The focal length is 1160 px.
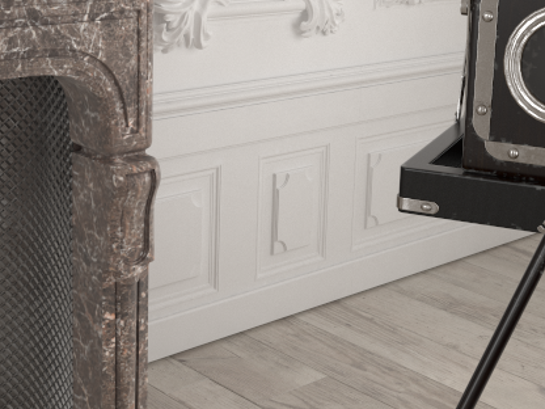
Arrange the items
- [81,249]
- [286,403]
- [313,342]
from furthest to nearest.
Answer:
1. [313,342]
2. [286,403]
3. [81,249]

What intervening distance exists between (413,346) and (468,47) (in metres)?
2.00

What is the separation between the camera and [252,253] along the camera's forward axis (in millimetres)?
3717

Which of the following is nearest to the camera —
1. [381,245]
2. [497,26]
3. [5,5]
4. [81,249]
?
[497,26]

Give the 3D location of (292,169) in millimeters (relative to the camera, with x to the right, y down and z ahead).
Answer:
(66, -113, 3754)

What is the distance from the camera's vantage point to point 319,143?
3.80 meters

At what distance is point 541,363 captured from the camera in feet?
11.8

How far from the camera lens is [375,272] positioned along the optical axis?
13.5ft

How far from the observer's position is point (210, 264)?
3.62m

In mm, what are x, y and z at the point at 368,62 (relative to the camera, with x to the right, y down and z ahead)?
(325, -479, 3879)

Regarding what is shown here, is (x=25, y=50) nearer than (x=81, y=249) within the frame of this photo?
Yes

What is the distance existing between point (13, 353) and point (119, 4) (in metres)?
1.02

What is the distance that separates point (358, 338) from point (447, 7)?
48.6 inches

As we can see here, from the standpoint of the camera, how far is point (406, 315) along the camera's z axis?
3.93m

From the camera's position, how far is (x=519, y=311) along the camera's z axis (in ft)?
6.76

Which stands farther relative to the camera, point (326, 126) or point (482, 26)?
point (326, 126)

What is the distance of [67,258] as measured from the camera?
292cm

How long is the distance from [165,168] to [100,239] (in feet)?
2.12

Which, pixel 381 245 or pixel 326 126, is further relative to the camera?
pixel 381 245

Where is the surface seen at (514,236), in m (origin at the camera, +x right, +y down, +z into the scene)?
(0.98, 0.13, 4.66)

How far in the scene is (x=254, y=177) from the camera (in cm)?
364

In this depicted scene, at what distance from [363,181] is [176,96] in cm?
91

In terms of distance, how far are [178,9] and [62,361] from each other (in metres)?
0.99
